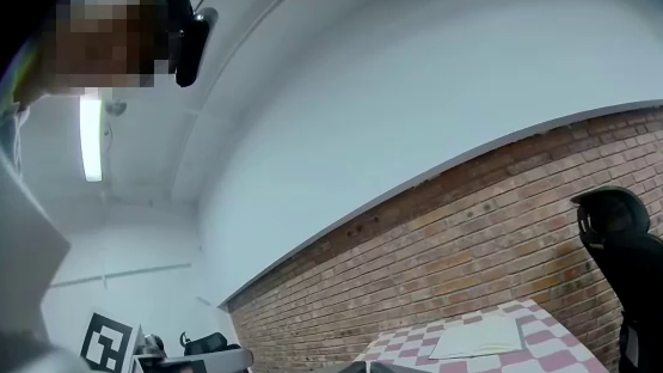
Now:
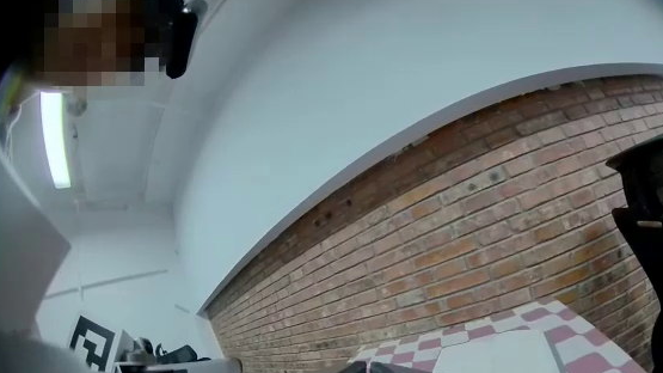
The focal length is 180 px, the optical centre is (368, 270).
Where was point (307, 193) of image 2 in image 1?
[346, 211]
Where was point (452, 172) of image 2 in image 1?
[456, 203]
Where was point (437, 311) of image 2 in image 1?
[441, 305]
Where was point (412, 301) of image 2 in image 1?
[423, 297]
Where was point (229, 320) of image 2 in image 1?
[253, 313]
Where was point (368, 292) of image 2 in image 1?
[388, 289]
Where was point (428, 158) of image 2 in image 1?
[439, 190]
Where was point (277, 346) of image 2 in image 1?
[303, 335]
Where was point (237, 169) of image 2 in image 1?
[276, 181]
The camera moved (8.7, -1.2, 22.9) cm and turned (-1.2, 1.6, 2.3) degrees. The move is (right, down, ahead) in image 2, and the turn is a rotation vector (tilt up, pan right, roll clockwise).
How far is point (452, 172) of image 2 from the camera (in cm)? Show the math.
Same point in image 1: (456, 203)
Lens distortion: too large to triangulate
Depth by eye: about 54.8 cm
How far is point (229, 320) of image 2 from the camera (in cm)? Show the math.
Same point in image 1: (253, 313)
Lens distortion: too large to triangulate
Depth by eye: about 149.3 cm
